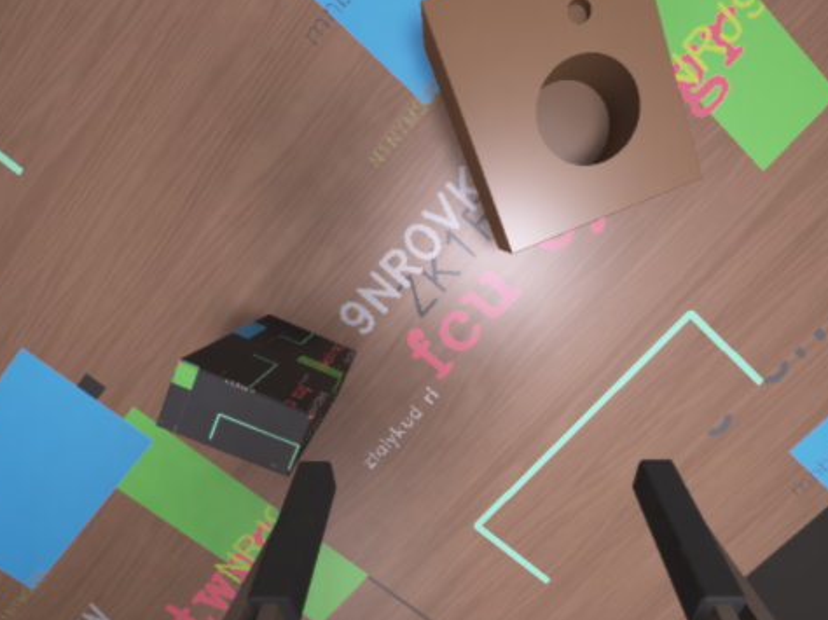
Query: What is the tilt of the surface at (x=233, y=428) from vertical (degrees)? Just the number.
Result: 90
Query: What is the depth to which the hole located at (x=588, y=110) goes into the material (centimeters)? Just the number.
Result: 3.5
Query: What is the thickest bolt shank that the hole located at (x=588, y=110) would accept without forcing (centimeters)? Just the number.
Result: 4.4
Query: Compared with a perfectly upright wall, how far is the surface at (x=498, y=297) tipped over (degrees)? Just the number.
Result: 90
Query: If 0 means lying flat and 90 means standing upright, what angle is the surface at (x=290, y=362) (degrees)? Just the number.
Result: 90
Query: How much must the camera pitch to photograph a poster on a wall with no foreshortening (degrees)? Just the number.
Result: 79
